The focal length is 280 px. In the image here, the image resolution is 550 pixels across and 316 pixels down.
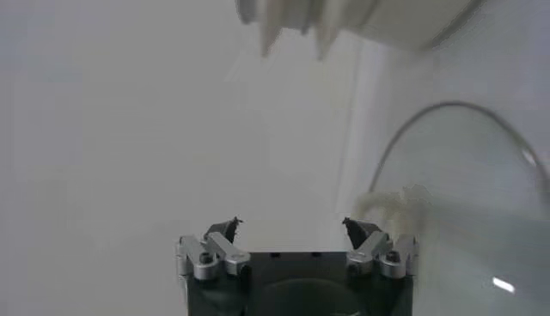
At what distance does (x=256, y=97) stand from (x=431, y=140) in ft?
1.087

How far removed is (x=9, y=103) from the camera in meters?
0.492

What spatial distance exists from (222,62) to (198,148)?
166 millimetres

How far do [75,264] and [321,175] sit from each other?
1.670ft

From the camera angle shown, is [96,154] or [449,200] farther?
[96,154]

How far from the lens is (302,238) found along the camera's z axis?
1.927 feet

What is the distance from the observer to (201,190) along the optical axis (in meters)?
0.546

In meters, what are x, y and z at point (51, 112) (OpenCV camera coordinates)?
(-0.403, -0.083, 0.500)

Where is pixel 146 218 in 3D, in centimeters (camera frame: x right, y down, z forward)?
(-24.9, 11.4, 54.0)

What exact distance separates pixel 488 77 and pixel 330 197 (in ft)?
1.345

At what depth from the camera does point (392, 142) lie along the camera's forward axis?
0.386m

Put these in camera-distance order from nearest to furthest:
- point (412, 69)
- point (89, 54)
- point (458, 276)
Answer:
point (458, 276), point (412, 69), point (89, 54)

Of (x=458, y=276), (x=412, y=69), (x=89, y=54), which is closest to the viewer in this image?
(x=458, y=276)

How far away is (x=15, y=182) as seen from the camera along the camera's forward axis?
0.508 meters

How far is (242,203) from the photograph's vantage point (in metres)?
0.562

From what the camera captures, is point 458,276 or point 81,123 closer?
point 458,276

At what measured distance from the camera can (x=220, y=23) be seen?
1.692ft

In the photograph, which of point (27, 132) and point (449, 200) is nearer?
point (449, 200)

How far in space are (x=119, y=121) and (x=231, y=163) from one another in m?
0.217

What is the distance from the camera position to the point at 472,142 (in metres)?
0.237

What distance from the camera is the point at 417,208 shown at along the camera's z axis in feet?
0.993

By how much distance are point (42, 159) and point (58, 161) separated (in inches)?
1.04

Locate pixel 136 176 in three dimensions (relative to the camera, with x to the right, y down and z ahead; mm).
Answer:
(-264, 32, 529)
